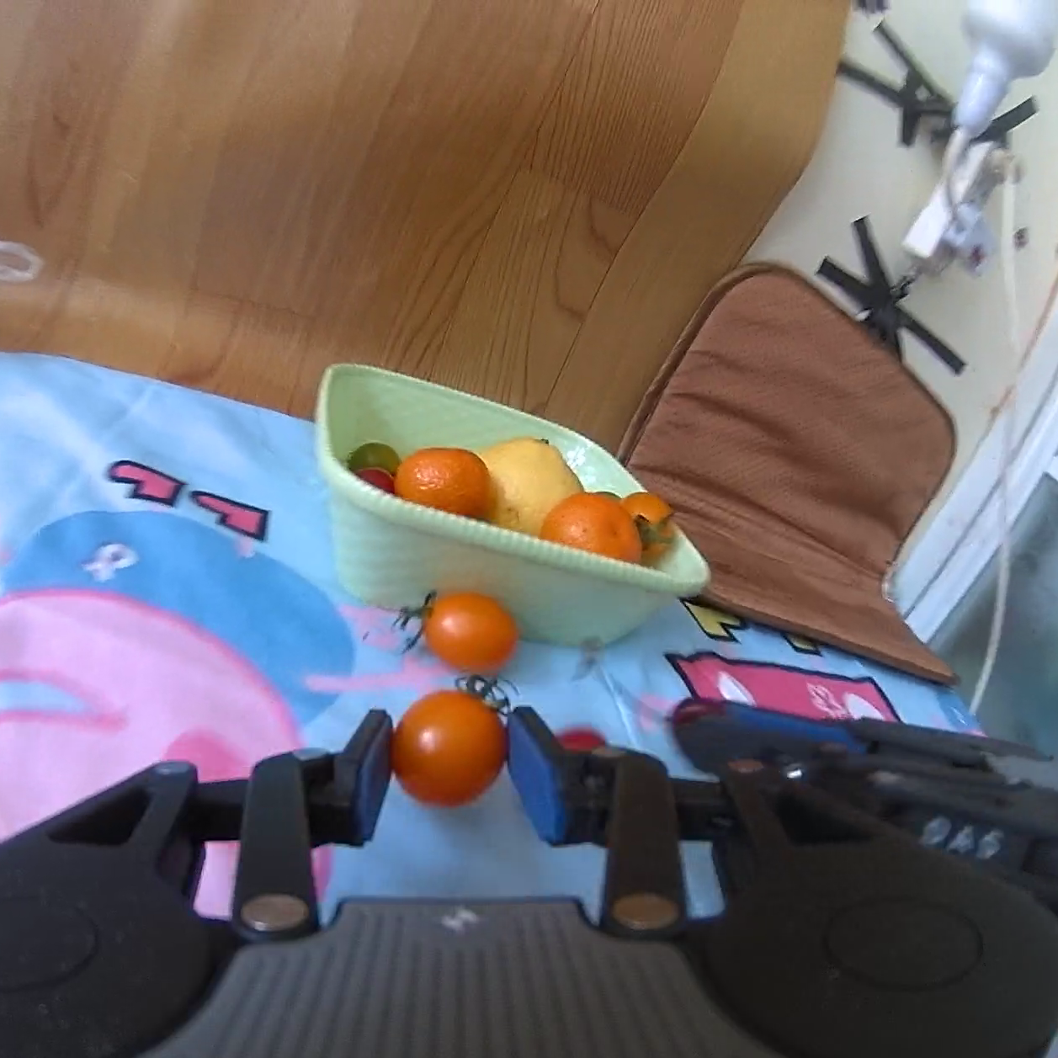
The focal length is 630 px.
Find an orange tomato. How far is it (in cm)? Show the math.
Position in the image: (450, 746)
Opposite edges: (449, 691), (449, 805)
Apparent size = 805 − 691 = 114 px
True size ≈ 2.8 cm
Depth = focal length × true size ÷ apparent size = 630 × 2.8 ÷ 114 = 15.5 cm
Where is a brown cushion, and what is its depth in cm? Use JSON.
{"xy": [796, 449], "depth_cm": 46.8}
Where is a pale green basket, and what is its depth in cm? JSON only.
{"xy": [399, 552], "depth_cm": 22.0}
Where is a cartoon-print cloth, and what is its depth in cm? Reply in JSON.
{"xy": [44, 579], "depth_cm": 18.1}
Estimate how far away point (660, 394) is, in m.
0.44
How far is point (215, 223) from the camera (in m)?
0.33
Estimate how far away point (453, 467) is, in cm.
24.5
